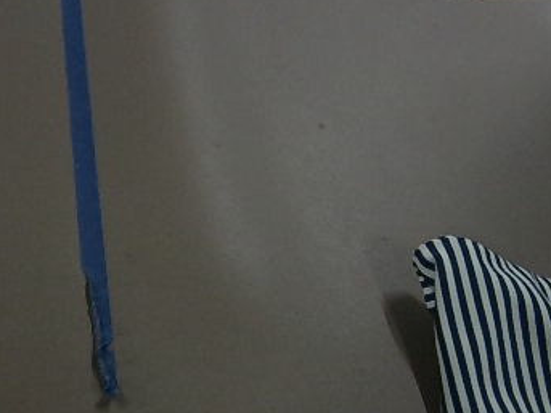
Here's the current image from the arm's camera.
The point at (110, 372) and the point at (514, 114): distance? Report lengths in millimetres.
Straight line: 275 millimetres.
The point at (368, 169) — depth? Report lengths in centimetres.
It's 37.8 centimetres away.
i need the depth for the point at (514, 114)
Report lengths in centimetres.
43.2 centimetres, roughly.
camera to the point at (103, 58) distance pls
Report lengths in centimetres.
Looks like 37.1 centimetres.
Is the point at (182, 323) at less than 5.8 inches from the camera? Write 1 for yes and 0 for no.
0
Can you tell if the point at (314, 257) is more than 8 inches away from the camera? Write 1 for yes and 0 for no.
1
